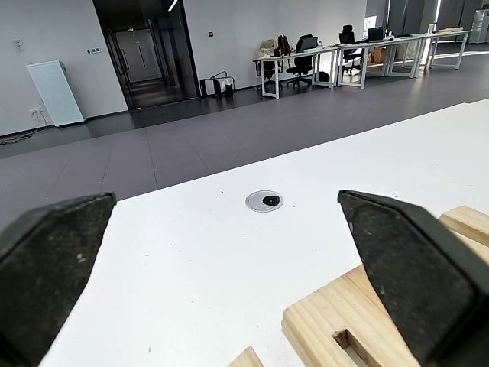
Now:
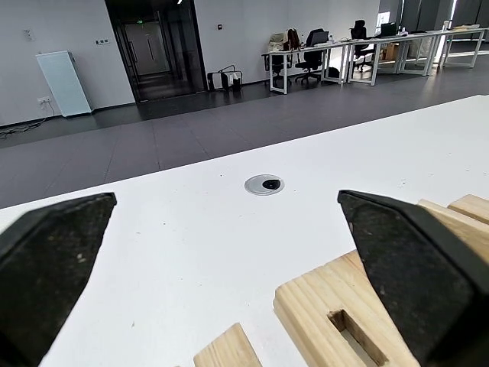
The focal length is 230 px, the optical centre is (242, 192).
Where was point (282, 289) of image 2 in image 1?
[289, 311]
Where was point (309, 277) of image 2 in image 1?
[313, 298]
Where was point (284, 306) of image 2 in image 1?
[292, 328]
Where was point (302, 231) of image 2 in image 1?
[303, 248]
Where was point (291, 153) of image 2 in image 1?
[288, 167]
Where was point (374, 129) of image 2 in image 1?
[366, 140]
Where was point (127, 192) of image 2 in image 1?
[128, 211]
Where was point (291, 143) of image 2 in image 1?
[289, 156]
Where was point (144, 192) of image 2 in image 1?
[148, 211]
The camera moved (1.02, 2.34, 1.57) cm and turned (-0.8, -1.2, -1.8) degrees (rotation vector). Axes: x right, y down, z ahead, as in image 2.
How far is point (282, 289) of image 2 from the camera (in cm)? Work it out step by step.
Same point in image 1: (289, 311)
Lens distortion: small
Without the rotation = (289, 311) rotated by (0.8, 1.2, 1.8) degrees = (290, 309)
Shift in y = 309 − 289 = 20 px
Pixels from centre = 309 − 192 = 117 px
Depth = (focal length × move down − pixels from centre × move ahead) ÷ shift = (230 × 2.34 − 117 × 1.57) ÷ 20 = (538.2 − 183.69) ÷ 20 = 354.51 ÷ 20 = 17.7 cm
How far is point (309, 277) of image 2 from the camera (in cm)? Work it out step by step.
Same point in image 1: (313, 298)
Lens distortion: small
Without the rotation = (313, 298) rotated by (0.8, 1.2, 1.8) degrees = (315, 297)
Shift in y = 297 − 277 = 20 px
Pixels from centre = 297 − 192 = 105 px
Depth = (focal length × move down − pixels from centre × move ahead) ÷ shift = (230 × 2.34 − 105 × 1.57) ÷ 20 = (538.2 − 164.85) ÷ 20 = 373.35 ÷ 20 = 18.7 cm
